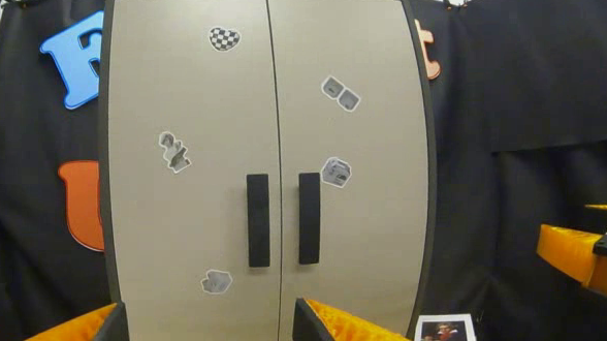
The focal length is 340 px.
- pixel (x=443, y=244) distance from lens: 78.5 cm
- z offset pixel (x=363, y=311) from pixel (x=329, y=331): 36.5 cm
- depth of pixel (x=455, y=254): 78.0 cm
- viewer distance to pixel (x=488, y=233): 78.0 cm
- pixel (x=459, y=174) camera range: 79.5 cm
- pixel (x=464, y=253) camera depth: 78.0 cm
